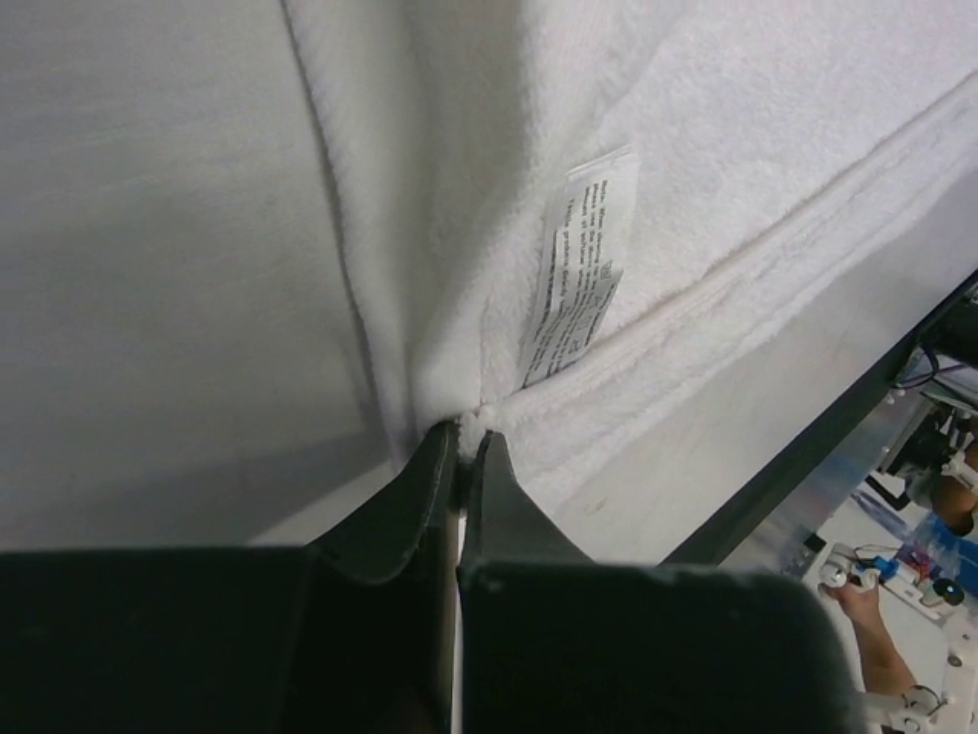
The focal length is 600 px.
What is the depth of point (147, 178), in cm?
8.2
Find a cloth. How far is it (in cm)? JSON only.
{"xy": [465, 431], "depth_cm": 14.1}
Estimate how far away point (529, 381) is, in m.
0.168
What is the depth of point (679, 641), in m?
0.031
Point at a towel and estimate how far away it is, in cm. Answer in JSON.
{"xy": [734, 138], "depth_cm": 18.2}
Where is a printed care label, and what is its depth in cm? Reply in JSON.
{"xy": [578, 268], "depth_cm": 15.4}
